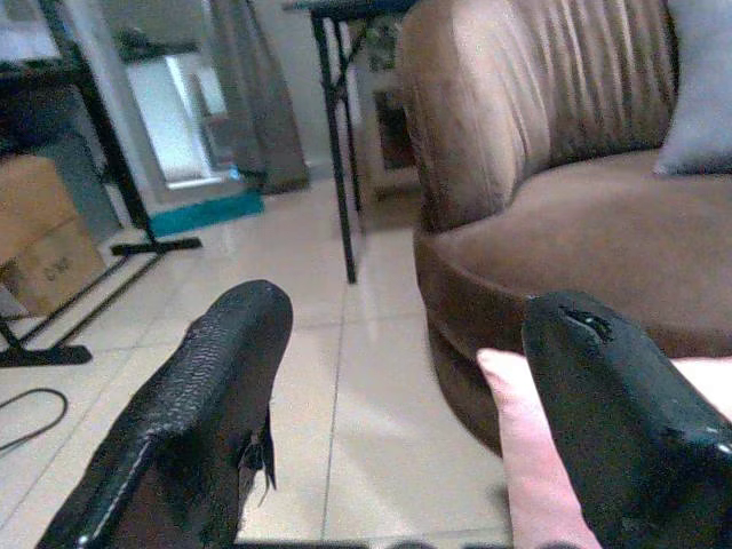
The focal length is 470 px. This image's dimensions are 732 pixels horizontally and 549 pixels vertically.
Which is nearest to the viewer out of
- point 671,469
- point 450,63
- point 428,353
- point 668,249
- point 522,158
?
point 671,469

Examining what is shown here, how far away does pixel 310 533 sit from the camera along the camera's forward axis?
2.326 ft

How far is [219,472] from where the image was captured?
6.6 cm

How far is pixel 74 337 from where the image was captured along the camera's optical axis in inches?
50.30

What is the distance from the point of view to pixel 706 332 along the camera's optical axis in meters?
0.46

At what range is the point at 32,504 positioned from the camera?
81.0 centimetres

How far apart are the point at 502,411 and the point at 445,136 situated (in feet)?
1.18

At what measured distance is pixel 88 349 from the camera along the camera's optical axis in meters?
1.18

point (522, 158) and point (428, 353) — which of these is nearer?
point (522, 158)

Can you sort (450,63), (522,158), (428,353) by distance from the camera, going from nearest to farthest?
(450,63)
(522,158)
(428,353)

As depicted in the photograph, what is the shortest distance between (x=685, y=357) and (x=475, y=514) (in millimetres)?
388

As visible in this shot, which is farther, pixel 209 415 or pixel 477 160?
pixel 477 160

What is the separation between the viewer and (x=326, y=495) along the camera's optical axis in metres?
0.76

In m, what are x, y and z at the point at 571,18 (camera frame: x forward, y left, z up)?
(0.813, -0.349, 0.442)

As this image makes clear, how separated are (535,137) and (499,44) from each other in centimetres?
16.7

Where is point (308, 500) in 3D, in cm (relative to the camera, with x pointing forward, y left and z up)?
(75.7, 10.4, -37.4)

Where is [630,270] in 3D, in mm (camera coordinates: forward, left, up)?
(513, -286, 1)

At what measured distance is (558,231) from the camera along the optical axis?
1.977 feet

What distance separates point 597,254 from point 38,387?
122.9 centimetres

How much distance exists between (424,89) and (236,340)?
24.50 inches

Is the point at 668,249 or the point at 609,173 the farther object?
the point at 609,173

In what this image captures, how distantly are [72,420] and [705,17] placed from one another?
1.36 meters

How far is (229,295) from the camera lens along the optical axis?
87 millimetres
